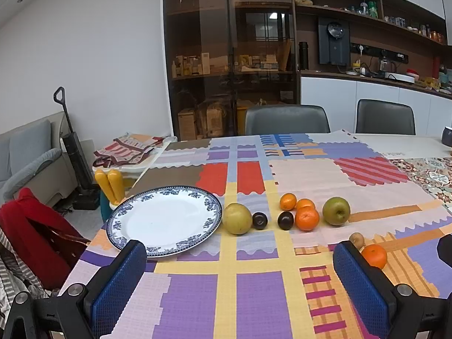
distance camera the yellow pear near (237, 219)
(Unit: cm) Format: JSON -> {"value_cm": 34.2}
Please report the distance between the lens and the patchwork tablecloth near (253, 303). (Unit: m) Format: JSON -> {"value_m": 0.241}
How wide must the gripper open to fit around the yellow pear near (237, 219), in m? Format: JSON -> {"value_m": 0.046}
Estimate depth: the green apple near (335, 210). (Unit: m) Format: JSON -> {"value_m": 0.343}
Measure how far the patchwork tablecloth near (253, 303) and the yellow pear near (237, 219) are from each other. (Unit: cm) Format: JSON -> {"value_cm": 13.5}
